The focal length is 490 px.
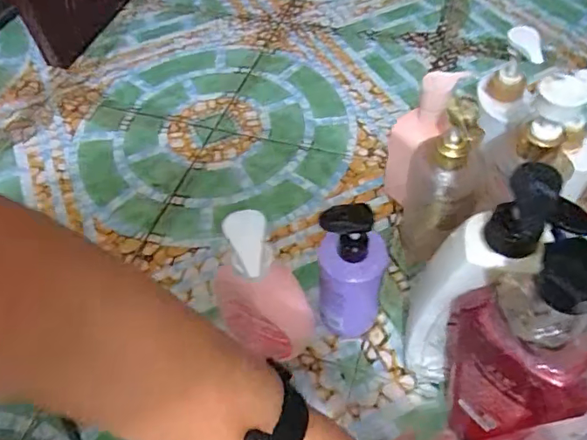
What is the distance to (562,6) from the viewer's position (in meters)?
0.90

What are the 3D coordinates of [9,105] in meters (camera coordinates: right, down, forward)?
(-0.478, -0.193, 0.835)

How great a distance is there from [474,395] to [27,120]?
77.6 centimetres

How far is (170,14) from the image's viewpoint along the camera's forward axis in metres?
1.02

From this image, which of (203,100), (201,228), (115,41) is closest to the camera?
(201,228)

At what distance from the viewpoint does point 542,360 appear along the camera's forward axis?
27.7cm

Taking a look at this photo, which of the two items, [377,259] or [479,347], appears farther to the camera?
[377,259]

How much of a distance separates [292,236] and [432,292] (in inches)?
9.90

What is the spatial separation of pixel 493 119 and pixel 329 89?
350mm

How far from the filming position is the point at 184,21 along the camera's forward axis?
0.99 m

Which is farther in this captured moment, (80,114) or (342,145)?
(80,114)

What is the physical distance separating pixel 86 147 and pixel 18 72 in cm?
26.6

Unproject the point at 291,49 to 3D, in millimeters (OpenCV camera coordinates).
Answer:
(-4, -317, 907)

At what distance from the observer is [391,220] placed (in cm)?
61.6

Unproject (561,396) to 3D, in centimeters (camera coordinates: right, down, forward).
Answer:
(15.8, 10.5, 28.6)

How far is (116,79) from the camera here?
867 mm

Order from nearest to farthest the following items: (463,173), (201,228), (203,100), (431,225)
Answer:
(463,173), (431,225), (201,228), (203,100)

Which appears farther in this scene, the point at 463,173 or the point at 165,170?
the point at 165,170

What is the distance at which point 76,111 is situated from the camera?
0.81 meters

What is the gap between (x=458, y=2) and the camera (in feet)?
3.08

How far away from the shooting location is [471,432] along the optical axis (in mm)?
416

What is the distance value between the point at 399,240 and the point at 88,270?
427mm

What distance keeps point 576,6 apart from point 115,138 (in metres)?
0.86
